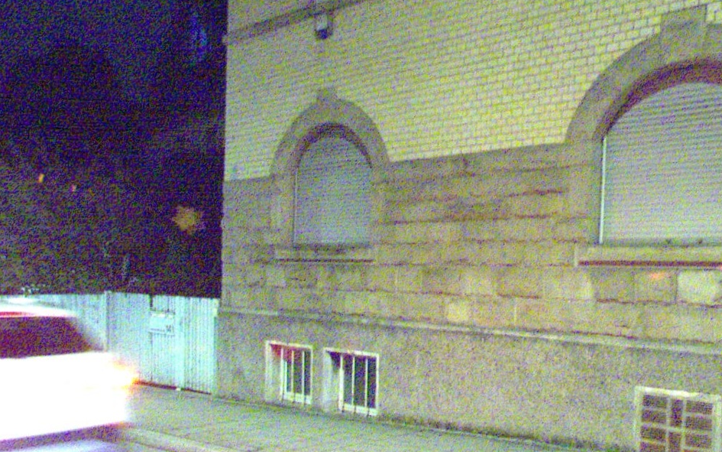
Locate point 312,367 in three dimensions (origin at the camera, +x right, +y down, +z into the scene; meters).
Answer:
(-0.65, 1.86, 10.32)

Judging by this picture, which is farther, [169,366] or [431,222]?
[431,222]

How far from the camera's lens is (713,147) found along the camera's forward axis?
20.5ft

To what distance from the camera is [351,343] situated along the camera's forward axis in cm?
900

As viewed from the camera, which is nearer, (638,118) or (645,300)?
(645,300)

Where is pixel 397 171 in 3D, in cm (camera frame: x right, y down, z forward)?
(42, -59, 871)

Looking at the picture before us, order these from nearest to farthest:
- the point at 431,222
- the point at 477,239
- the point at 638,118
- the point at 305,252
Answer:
the point at 638,118
the point at 477,239
the point at 431,222
the point at 305,252

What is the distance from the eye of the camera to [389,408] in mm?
8485

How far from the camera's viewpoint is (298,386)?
407 inches

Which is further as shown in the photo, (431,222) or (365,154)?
(365,154)

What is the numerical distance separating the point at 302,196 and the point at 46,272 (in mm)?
8696

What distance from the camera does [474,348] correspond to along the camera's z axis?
7646 mm

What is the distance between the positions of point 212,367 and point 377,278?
147 inches

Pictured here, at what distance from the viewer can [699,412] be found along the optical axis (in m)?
5.90

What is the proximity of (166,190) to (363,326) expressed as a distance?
16024mm

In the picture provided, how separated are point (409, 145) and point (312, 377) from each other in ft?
10.1

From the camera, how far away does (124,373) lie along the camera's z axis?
16.7 ft

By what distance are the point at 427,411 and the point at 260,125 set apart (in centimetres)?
472

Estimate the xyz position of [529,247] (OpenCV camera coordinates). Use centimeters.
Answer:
(163, 20, 730)

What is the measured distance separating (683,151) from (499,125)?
191 centimetres

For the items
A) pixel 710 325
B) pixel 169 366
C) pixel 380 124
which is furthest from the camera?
pixel 380 124

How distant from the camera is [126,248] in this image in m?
18.4

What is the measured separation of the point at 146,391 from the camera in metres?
5.23
